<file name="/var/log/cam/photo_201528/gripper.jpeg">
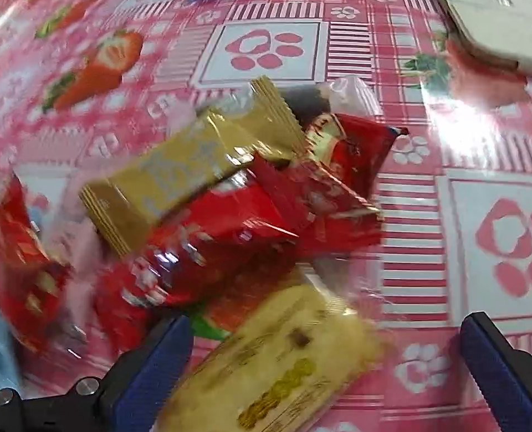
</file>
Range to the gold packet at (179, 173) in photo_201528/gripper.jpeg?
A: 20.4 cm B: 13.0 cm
B
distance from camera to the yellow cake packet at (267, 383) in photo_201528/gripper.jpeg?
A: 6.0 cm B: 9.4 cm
B
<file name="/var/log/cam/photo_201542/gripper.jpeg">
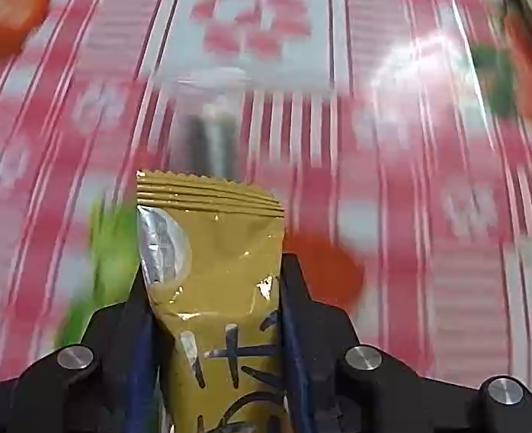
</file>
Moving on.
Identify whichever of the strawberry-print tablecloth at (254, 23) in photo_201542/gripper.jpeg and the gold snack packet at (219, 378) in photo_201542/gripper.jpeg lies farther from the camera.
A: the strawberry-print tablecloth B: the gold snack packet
A
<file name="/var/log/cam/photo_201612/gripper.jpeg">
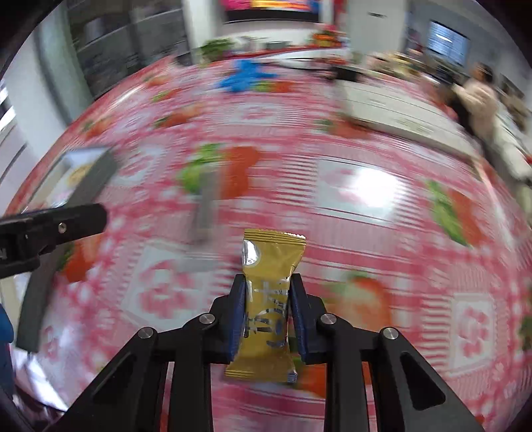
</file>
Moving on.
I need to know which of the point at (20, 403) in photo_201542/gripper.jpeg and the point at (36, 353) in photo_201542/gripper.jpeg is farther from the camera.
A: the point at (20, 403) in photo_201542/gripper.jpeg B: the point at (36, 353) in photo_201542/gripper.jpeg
B
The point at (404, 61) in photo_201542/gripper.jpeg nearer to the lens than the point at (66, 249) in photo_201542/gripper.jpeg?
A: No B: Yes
A
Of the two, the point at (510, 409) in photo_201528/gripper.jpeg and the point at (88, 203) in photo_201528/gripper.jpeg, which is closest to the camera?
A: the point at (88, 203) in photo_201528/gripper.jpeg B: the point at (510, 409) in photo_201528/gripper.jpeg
B
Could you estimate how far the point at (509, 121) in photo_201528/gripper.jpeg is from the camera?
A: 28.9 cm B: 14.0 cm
B
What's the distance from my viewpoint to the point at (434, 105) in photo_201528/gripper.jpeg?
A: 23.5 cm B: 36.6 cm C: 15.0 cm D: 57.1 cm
C
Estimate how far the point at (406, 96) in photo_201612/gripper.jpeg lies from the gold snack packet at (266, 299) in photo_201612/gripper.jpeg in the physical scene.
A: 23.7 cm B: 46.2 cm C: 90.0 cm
B
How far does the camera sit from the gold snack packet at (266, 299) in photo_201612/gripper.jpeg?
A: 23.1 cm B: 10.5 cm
B
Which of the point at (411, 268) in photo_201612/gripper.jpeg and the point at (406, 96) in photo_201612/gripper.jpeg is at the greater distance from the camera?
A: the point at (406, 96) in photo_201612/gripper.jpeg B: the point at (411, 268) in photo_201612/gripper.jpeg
A
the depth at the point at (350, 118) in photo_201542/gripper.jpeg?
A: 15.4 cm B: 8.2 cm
A
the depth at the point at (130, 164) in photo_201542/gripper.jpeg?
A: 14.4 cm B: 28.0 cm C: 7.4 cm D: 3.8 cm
A
